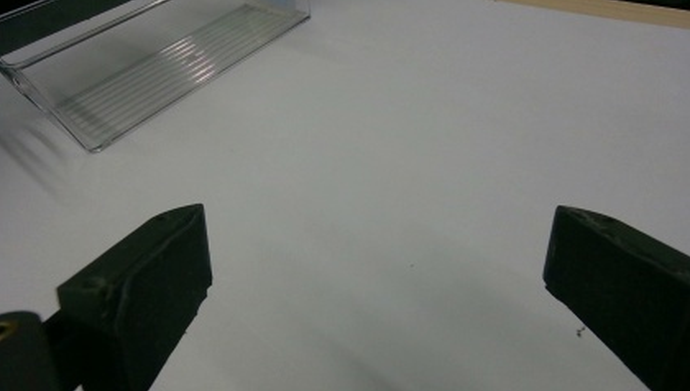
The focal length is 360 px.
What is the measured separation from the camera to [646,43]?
0.286 m

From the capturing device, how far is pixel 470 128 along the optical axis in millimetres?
243

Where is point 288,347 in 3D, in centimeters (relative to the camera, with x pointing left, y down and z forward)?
(2.6, 7.0, 16.3)

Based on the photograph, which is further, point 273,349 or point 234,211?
point 234,211

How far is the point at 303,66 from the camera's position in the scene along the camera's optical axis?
314 millimetres

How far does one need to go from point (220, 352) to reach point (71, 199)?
0.162 m

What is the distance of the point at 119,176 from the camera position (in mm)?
247

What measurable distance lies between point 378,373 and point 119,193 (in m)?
0.202

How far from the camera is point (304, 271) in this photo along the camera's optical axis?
187mm

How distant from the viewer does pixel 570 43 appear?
11.69 inches

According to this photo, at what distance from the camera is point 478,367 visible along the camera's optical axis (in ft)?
0.493

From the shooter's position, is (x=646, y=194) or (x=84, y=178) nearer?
(x=646, y=194)

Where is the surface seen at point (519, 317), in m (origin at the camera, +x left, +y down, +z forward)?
(-0.080, 0.056, 0.162)

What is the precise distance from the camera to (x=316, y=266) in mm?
188

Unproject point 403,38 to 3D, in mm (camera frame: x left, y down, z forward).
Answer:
(-54, -145, 329)

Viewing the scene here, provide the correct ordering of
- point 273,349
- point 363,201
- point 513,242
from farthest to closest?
point 363,201
point 513,242
point 273,349

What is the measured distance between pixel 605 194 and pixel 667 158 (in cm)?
5.2

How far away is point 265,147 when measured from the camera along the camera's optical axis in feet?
0.826

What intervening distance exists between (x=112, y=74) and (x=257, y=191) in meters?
0.229

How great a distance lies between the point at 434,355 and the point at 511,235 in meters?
0.077

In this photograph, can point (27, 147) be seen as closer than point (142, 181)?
No

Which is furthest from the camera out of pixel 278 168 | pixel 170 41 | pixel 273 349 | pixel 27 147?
pixel 170 41

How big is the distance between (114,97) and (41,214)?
0.416ft
